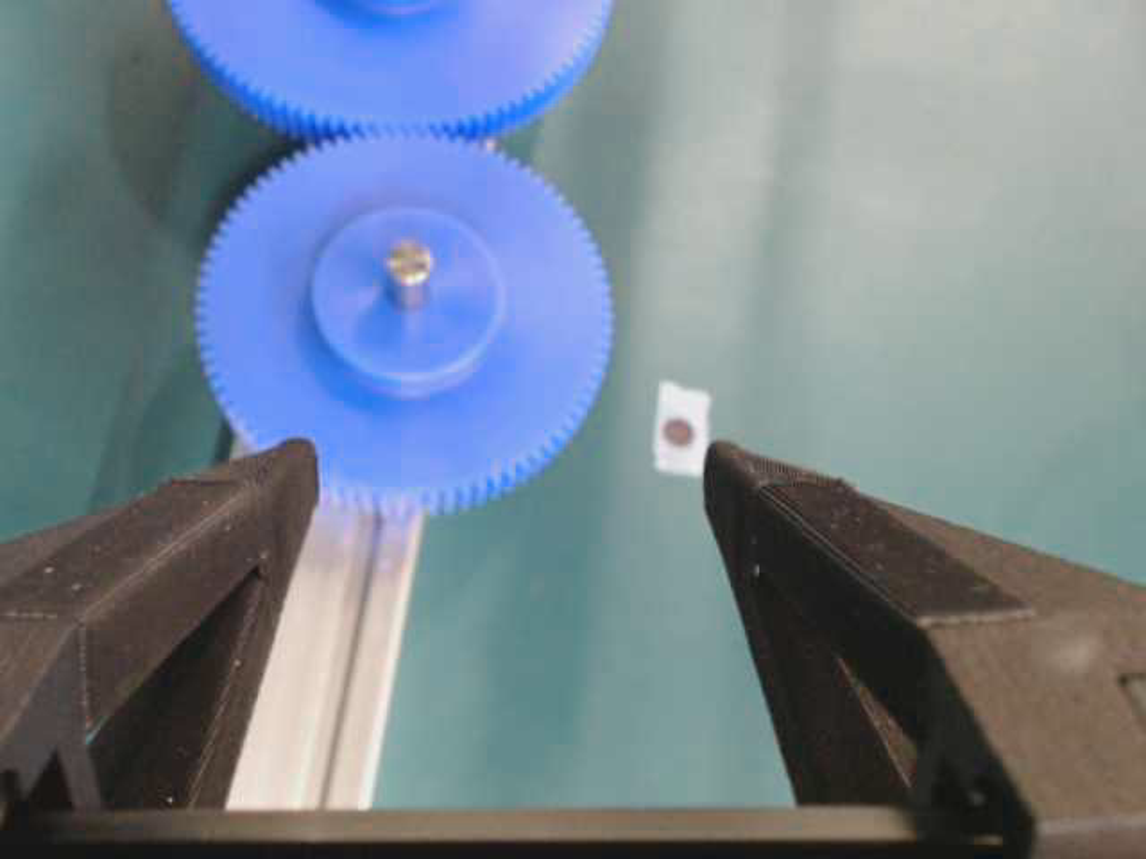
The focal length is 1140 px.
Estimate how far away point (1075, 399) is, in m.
0.425
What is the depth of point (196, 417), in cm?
37.7
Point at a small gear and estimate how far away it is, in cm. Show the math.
Position in the image: (319, 67)
Edge pixels: (205, 69), (586, 69)
Size in pixels = 586 - 205 = 381 px
True size ~ 12.7 cm
Depth = focal length * true size / size in pixels = 1140 * 12.7 / 381 = 38.0 cm
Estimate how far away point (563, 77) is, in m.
0.377
